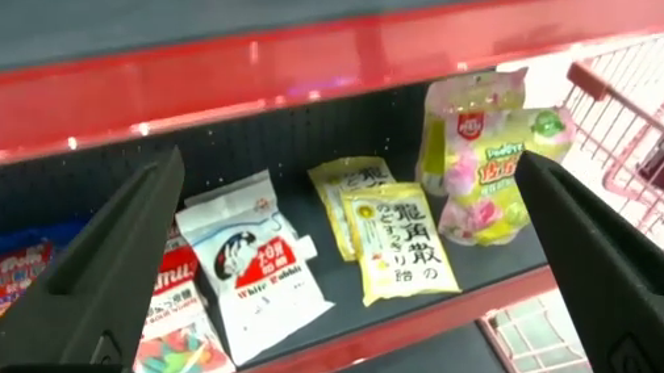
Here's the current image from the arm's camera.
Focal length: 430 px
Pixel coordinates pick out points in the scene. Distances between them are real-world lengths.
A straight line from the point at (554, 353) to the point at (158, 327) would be 85.2 centimetres long.
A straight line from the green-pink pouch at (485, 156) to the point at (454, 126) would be 5.8 centimetres long.
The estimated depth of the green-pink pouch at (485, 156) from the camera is 56.2 centimetres.
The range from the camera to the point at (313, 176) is 71.3 centimetres.
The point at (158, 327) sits 51.1 centimetres from the camera.
